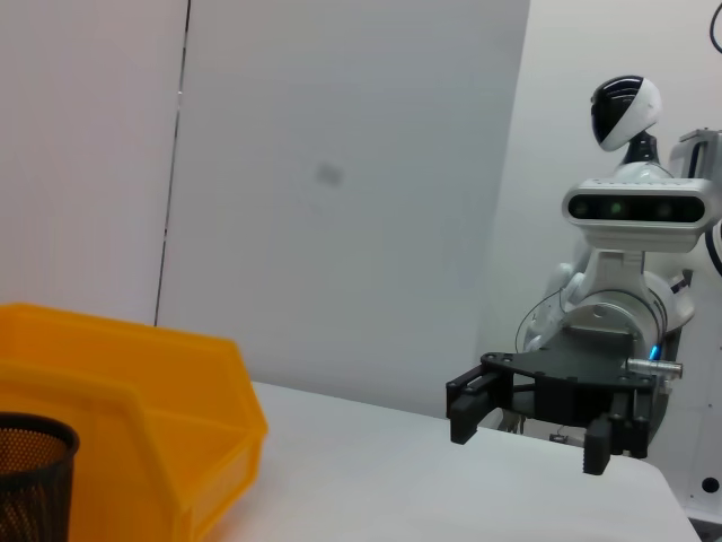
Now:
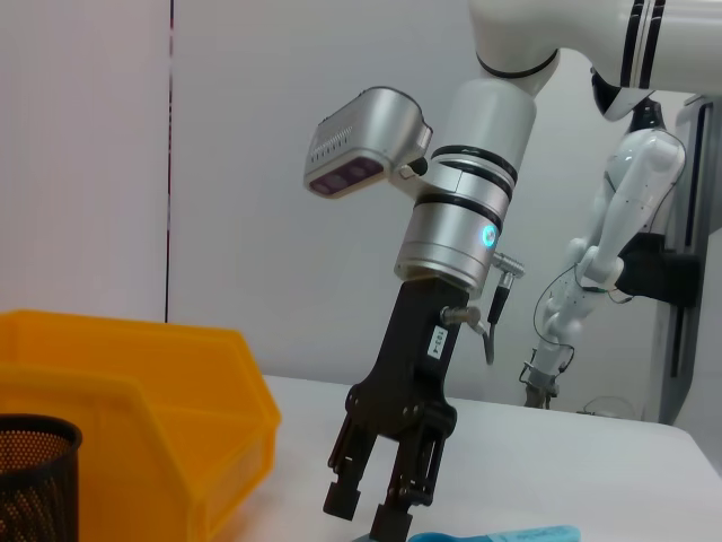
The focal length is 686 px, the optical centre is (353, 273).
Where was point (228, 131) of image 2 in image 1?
[233, 137]
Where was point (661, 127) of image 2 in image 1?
[655, 161]
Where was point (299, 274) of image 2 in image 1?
[292, 284]
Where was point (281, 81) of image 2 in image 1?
[289, 93]
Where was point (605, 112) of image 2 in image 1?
[601, 141]
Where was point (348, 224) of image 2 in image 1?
[344, 238]
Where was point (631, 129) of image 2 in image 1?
[625, 161]
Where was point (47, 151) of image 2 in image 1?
[56, 147]
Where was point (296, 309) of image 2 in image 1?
[286, 318]
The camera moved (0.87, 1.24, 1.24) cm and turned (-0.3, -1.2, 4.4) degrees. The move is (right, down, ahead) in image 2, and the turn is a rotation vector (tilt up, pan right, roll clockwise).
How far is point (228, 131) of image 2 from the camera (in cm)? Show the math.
Match in image 1: (233, 137)
Lens distortion: small
With the camera's turn undone = (233, 137) rotated by (0.3, 1.2, -4.4) degrees = (237, 143)
Disparity in y = 143 − 131 = 12 px
Pixels from centre = 143 − 273 = -130 px
Depth = (focal length × move down − pixels from centre × move ahead) / disparity = (686 × 1.24 − (-130) × 1.24) / 12 = (850.64 − (-161.2)) / 12 = 1011.84 / 12 = 84.3 cm
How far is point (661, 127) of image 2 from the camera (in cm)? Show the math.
Match in image 1: (655, 161)
Lens distortion: small
With the camera's turn undone = (655, 161) rotated by (0.3, 1.2, -4.4) degrees = (663, 133)
Disparity in y = 133 − 127 = 6 px, too small to triangulate
Depth ≈ 188.1 cm
